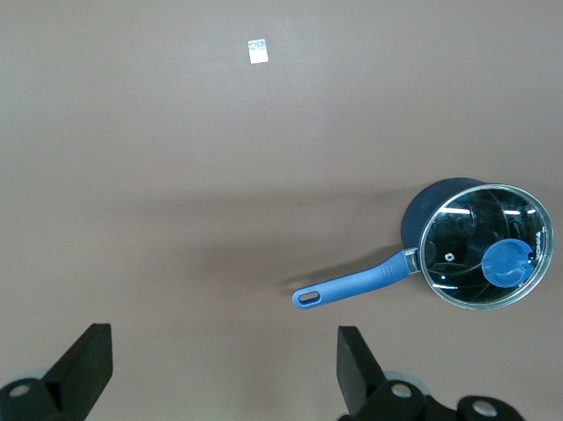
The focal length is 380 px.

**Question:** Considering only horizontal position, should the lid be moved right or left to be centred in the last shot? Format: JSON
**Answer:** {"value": "left"}

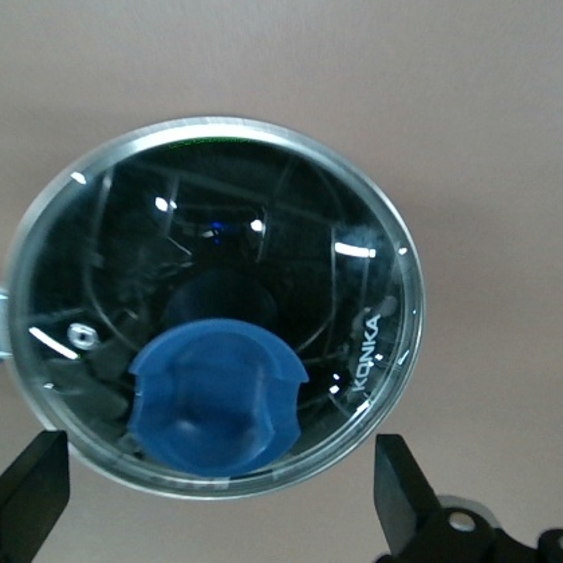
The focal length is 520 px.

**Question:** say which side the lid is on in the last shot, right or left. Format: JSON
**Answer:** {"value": "left"}

